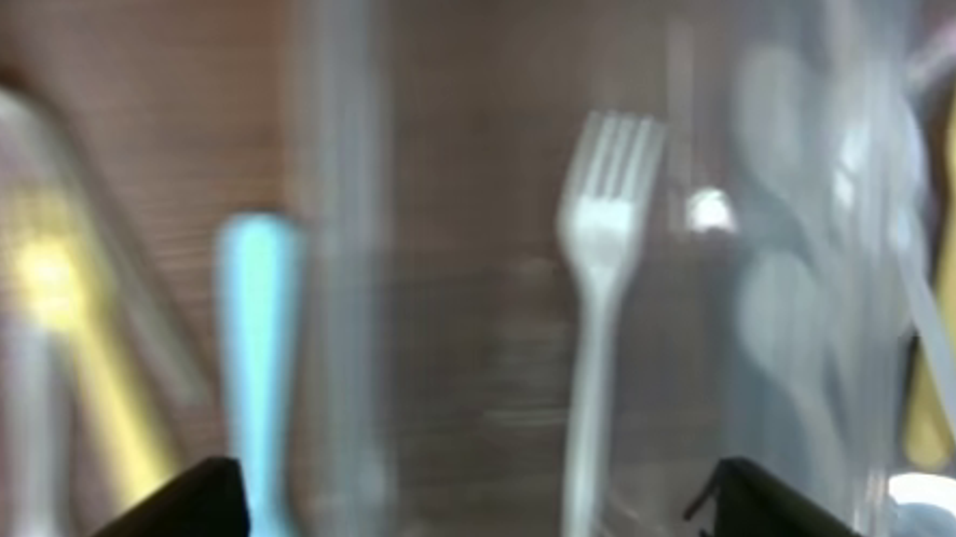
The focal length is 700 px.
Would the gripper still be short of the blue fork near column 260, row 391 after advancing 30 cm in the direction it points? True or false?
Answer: False
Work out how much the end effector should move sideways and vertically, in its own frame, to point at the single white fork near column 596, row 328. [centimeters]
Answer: Go 4.2 cm to the right and 7.2 cm down.
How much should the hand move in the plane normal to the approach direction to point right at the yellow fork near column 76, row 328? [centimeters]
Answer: To center the yellow fork near column 76, row 328 on the tool axis, the gripper moves 14.3 cm to the left and 6.3 cm down.
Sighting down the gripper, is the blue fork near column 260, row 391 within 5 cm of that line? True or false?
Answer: False
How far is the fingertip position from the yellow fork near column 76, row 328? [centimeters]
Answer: Around 20.7 cm to the yellow fork near column 76, row 328.
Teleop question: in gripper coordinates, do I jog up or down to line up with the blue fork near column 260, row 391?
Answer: In the tool frame, pointing straight at the blue fork near column 260, row 391 requires the gripper to move down.
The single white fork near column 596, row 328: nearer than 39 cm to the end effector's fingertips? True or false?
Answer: True
